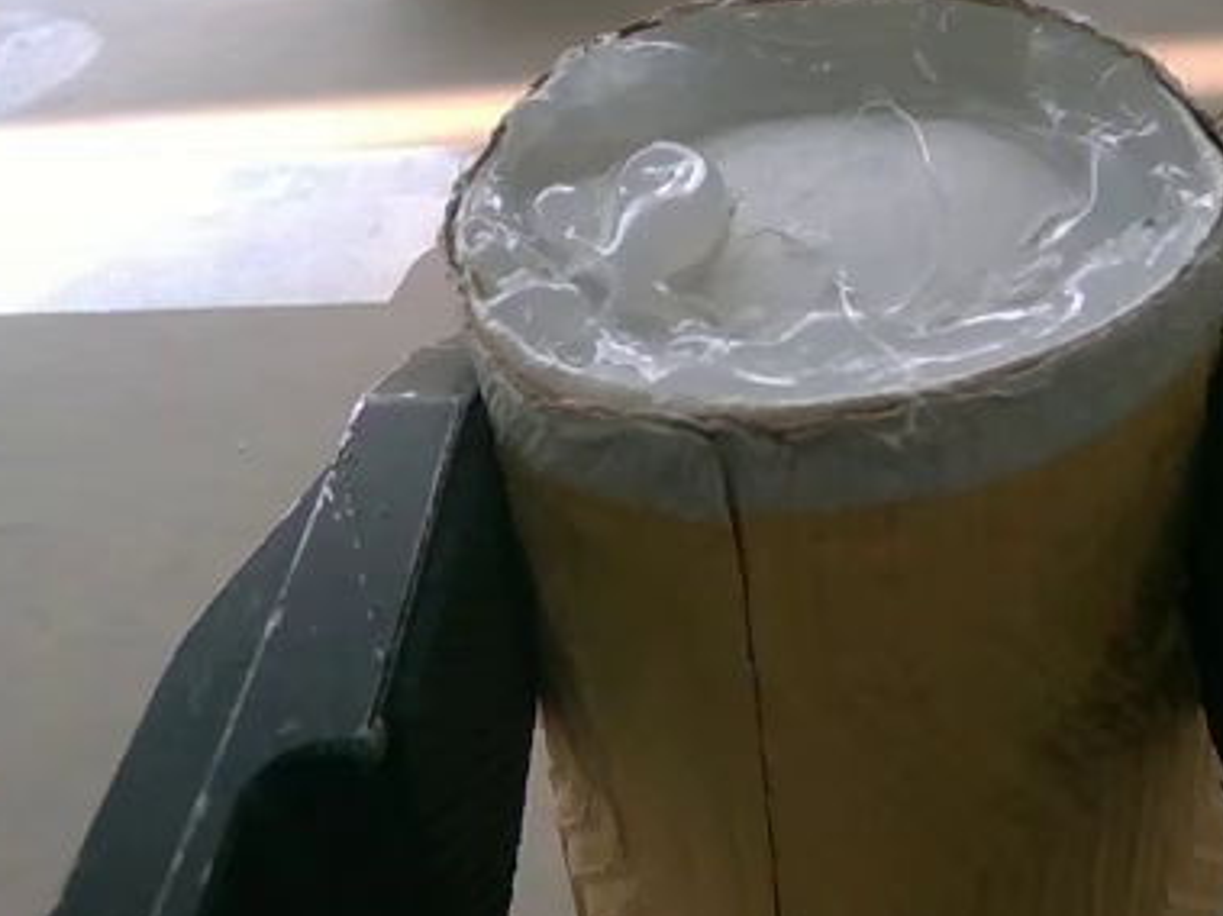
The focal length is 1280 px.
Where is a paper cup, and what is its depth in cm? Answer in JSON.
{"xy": [847, 272], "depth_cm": 7.8}
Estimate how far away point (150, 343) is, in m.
0.237
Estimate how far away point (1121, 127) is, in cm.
8.7
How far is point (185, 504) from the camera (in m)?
0.195
